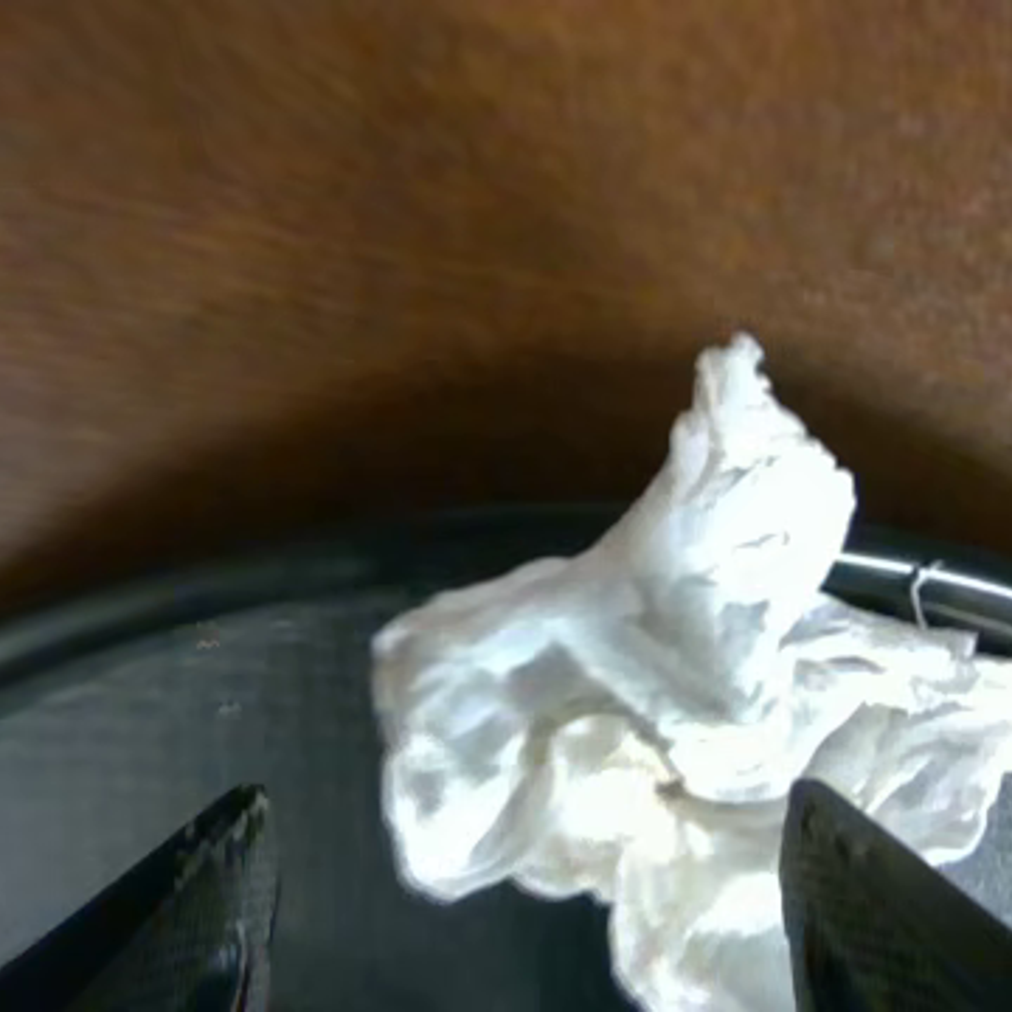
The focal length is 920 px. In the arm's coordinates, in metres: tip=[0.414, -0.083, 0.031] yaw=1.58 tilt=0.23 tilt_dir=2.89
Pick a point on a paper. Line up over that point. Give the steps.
Paper: pixel (619, 690)
Spot straight below the gripper: (522, 779)
Error right in the image ≈ 0.011 m
Error up in the image ≈ 0.011 m
Image right, in the arm's axes = (cos(yaw), sin(yaw)) = (cos(1.58), sin(1.58)) = (-0.009, 1.000)
Image up, in the arm's axes = (-sin(yaw), cos(yaw)) = (-1.000, -0.009)
Move = error right · image right + error up · image up = 0.011 · (-0.009, 1.000) + 0.011 · (-1.000, -0.009) = (-0.011, 0.011) m
Goal = tip + move = (0.414, -0.083) + (-0.011, 0.011) = (0.403, -0.072) m
Distance to move = √((-0.011)² + 0.011²) = 0.016 m
Lined up before the move (within 0.02 m)? 0.016 < 0.02, so yes
